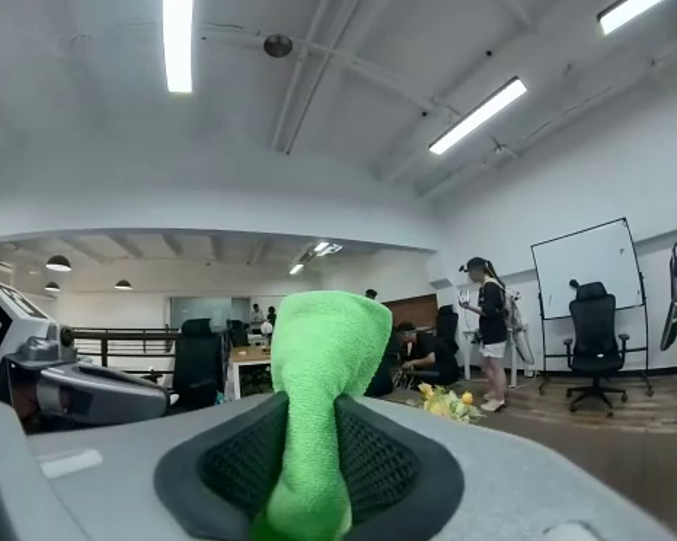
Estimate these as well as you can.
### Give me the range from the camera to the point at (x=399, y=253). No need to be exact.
16 ft

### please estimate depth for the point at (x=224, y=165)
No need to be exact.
8 ft

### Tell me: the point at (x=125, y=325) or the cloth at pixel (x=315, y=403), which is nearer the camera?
the cloth at pixel (x=315, y=403)

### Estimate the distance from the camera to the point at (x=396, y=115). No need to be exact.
8 ft

